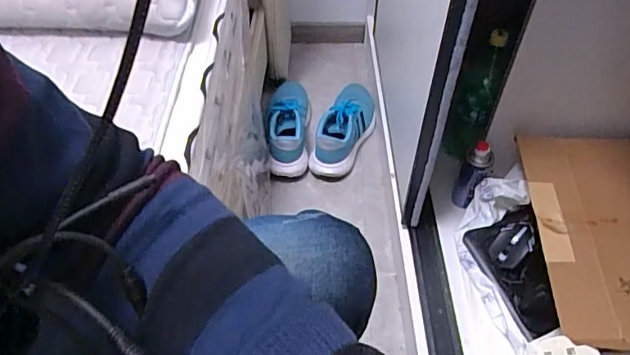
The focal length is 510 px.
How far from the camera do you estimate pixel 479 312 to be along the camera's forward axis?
89.1cm

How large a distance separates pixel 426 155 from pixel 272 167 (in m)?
0.478

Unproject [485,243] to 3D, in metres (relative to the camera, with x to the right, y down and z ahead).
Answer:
(0.307, 0.118, 0.920)

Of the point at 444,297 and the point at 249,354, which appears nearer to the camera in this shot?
the point at 249,354

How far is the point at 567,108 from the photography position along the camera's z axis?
95.0cm

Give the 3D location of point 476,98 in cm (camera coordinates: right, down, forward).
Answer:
(30.7, -15.0, 97.3)

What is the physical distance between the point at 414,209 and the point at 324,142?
342 mm

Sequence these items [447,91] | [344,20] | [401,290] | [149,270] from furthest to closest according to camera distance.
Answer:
[344,20]
[401,290]
[447,91]
[149,270]

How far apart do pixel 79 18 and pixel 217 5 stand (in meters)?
0.218

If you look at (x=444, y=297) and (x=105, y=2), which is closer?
(x=105, y=2)

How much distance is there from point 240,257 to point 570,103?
0.822 meters

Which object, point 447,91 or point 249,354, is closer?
point 249,354

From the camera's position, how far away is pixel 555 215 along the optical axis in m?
0.839

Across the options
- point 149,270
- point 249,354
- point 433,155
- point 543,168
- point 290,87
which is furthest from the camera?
point 290,87

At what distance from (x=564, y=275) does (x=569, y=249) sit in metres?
0.042

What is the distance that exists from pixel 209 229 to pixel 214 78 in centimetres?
46.5

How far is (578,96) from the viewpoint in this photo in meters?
0.928

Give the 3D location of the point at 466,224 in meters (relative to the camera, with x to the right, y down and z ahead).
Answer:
(0.288, 0.089, 0.971)

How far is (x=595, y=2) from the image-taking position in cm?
78.1

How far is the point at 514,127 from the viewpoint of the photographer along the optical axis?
0.999 meters

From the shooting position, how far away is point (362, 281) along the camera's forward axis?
435mm

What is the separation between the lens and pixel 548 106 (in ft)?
3.122

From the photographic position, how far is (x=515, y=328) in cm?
84.5
